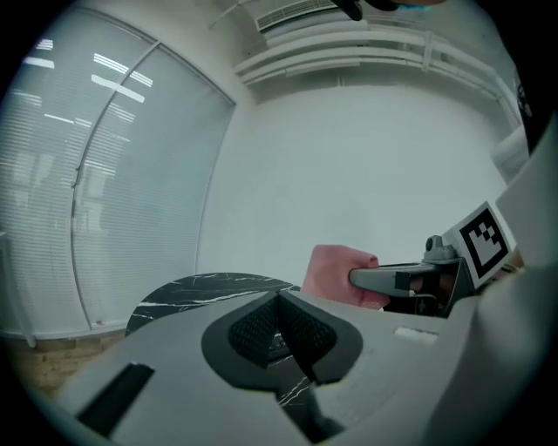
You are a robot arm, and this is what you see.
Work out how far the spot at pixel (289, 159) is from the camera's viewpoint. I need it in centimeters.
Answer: 108.9
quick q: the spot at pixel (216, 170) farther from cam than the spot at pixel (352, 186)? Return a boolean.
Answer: True
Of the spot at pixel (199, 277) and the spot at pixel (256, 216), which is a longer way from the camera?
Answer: spot at pixel (256, 216)
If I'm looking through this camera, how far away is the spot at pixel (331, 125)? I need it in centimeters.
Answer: 97.1
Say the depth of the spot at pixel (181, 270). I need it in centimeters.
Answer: 107.1
